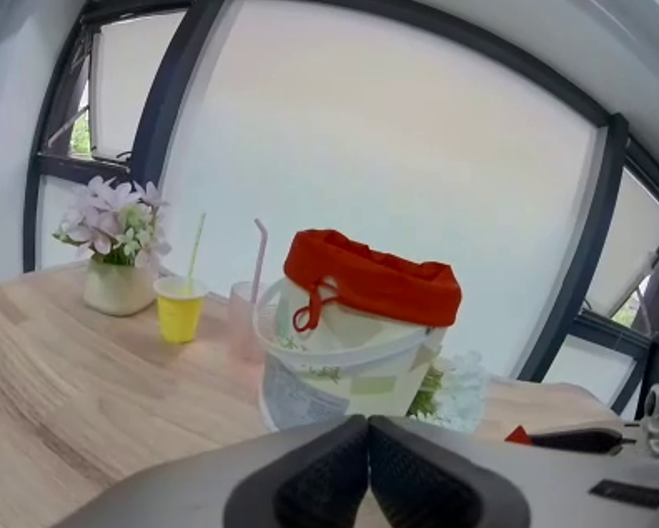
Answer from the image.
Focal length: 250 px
1. Using depth, how far is point (x=473, y=129) from point (x=213, y=224)? Give it in cm. Tell me briefly.
Straight-line distance, point (x=473, y=129) to point (x=213, y=224): 96.1 centimeters.
2. camera to point (x=395, y=405) distance pls
Give it in cm. Answer in a sentence.
Judging by eye, point (x=395, y=405) is 19.9 centimeters from the camera.
3. Point (x=278, y=187) vs point (x=275, y=365), which is nearer the lens? Answer in a sentence.
Of point (x=275, y=365) and point (x=278, y=187), the one nearer the lens is point (x=275, y=365).
